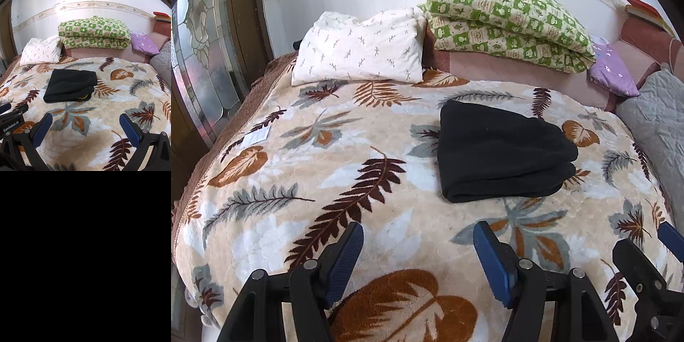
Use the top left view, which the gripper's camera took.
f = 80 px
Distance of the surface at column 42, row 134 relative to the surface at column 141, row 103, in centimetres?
The surface at column 141, row 103 and the surface at column 42, row 134 are 32.0cm apart.
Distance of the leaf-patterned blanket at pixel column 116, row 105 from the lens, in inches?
Seen from the camera, the leaf-patterned blanket at pixel column 116, row 105 lies at a depth of 10.3in.
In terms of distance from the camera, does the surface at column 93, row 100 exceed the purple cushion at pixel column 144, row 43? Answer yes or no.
no
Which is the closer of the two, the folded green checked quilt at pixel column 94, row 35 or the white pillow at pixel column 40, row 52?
For the folded green checked quilt at pixel column 94, row 35 versus the white pillow at pixel column 40, row 52, closer to the camera is the folded green checked quilt.
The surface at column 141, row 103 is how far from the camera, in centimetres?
From the viewpoint of this photo, the surface at column 141, row 103 is 25.1cm away.
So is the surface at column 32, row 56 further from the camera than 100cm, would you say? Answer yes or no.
no
